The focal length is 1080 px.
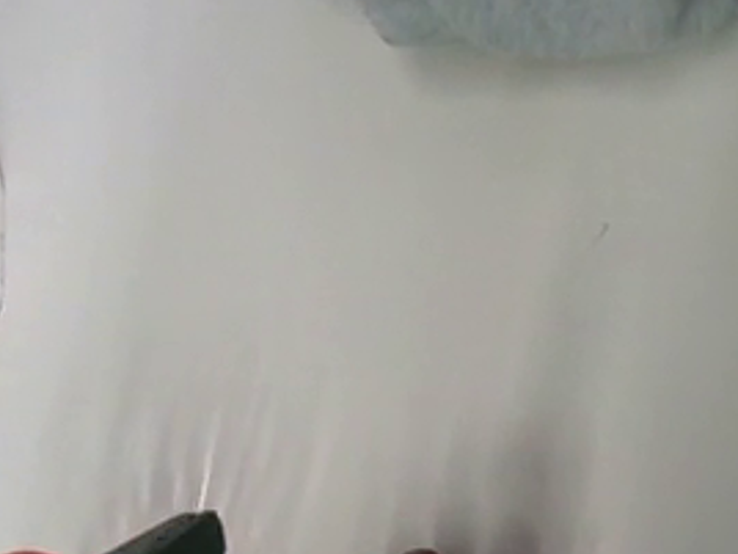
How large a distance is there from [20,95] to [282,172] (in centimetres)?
20.7

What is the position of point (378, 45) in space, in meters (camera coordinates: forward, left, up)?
(0.523, -0.006, 0.106)

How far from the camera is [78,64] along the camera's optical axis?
2.097ft

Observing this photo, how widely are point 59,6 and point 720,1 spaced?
0.422 meters

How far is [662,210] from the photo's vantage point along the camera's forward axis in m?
0.413

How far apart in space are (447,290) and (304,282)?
0.247ft

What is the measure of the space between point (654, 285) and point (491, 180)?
9.1cm

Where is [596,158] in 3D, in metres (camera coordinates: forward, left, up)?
(0.438, -0.092, 0.048)

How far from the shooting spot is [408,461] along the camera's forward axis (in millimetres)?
438

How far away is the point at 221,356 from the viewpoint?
511 mm

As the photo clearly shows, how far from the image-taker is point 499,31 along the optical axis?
1.362 feet

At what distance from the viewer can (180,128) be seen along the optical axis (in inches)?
22.74

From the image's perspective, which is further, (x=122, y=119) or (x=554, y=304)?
(x=122, y=119)

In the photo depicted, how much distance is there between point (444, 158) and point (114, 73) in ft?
0.739

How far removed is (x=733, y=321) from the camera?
0.381 m

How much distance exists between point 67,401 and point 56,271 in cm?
7.4

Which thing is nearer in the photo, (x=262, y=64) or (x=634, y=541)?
(x=634, y=541)

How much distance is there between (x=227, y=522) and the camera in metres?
0.477

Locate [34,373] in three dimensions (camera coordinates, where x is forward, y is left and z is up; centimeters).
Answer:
(57.6, 16.8, -5.1)

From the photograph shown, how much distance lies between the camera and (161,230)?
0.560 metres

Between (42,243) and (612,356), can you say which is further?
(42,243)
